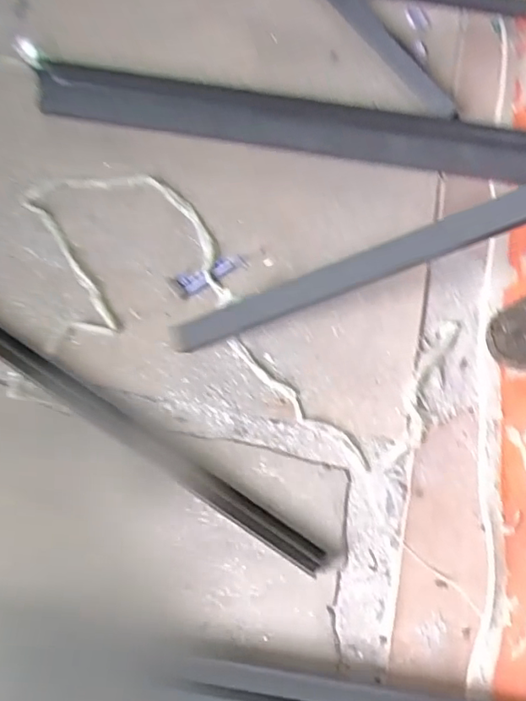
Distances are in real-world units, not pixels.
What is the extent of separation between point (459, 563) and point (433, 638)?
0.090 metres

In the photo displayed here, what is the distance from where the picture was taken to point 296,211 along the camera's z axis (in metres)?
0.758

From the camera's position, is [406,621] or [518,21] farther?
[518,21]

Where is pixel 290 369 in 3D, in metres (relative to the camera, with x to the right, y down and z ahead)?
(0.035, 0.024, 0.717)

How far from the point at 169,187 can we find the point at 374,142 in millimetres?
286

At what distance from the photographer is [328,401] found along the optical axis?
0.707 meters

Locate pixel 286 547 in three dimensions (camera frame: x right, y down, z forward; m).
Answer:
(0.028, 0.237, 0.677)

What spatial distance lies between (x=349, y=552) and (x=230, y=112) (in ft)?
1.934

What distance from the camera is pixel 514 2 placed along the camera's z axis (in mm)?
792

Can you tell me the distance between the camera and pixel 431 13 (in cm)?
80.6

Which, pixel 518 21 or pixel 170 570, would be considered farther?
pixel 518 21

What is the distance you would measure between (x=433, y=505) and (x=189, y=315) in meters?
0.386

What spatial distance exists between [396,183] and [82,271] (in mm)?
442

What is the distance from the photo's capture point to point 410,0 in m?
0.793

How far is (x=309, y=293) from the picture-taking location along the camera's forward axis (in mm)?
626

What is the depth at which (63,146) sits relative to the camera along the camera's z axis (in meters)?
0.766

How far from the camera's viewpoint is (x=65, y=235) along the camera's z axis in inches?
29.34

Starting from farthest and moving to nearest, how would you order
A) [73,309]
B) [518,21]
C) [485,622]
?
[518,21] > [73,309] > [485,622]

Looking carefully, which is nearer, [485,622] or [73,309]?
[485,622]

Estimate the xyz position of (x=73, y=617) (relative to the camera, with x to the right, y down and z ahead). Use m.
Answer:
(-0.211, 0.297, 0.626)

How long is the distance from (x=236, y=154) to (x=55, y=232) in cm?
26.3

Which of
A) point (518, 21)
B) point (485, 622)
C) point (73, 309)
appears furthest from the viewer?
point (518, 21)

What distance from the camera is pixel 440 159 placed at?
76.6cm
